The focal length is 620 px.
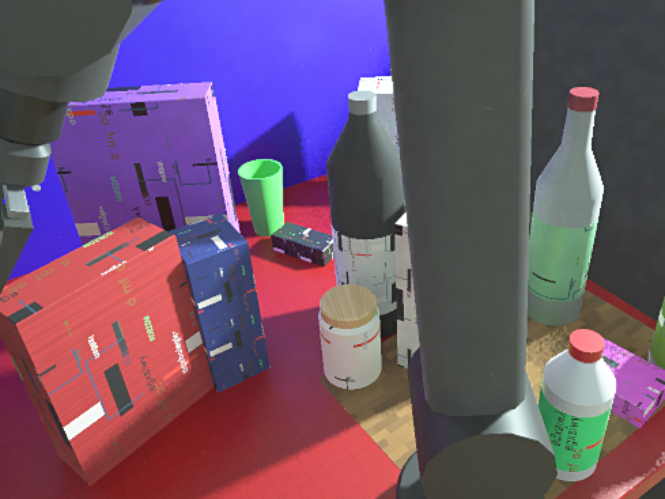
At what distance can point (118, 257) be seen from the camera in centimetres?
60.3

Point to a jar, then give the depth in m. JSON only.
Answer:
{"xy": [350, 336], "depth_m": 0.679}

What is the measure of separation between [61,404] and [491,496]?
15.42 inches

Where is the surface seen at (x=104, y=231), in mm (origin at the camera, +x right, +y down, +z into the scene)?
(-285, -22, 797)

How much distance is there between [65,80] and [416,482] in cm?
45.5

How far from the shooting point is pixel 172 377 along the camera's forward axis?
0.693 m

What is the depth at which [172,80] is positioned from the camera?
3.101ft

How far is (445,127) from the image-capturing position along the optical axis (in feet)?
1.079

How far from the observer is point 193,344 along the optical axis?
27.65 inches

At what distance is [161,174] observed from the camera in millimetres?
751

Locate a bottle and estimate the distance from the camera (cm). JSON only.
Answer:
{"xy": [577, 404], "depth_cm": 55.1}

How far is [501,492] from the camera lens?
481 mm

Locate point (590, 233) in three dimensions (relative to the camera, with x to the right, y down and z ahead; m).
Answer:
(0.305, -0.019, 0.719)

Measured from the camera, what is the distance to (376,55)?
1.106 meters
